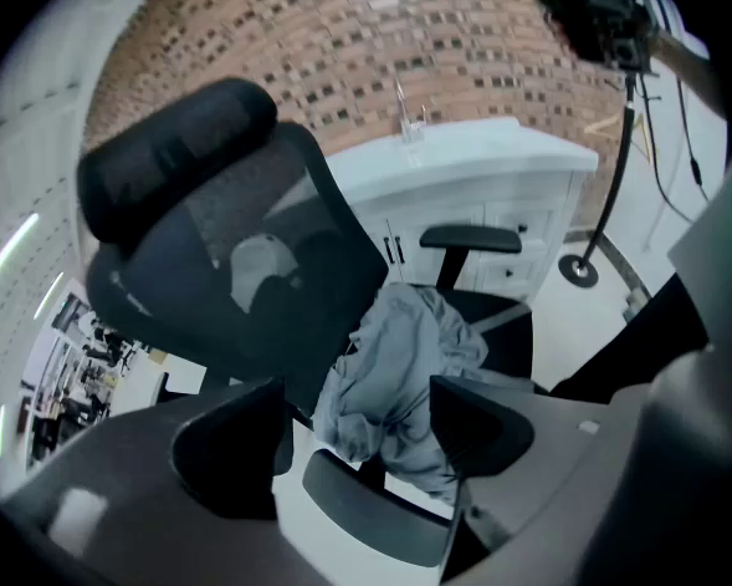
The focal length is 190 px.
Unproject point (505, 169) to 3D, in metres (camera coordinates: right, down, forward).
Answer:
(0.355, -0.312, 0.361)

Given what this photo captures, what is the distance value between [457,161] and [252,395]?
0.55 metres

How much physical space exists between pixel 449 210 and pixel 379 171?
22.2cm

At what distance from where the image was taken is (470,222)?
496 millimetres

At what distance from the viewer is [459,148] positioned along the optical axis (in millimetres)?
404

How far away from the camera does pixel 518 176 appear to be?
0.36 m

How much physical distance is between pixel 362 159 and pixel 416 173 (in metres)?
0.21

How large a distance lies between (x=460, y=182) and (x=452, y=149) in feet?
0.34

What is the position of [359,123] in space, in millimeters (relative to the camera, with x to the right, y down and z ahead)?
(-20, -604, 531)

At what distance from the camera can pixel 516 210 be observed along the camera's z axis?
0.44 meters

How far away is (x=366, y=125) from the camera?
532mm

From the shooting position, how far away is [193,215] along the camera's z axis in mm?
212

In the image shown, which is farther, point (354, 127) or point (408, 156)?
point (354, 127)

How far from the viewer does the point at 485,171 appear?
1.232 feet

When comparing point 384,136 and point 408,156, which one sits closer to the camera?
point 408,156

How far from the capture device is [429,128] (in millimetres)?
518

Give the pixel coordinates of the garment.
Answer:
[400, 360]

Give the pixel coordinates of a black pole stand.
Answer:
(623, 123)
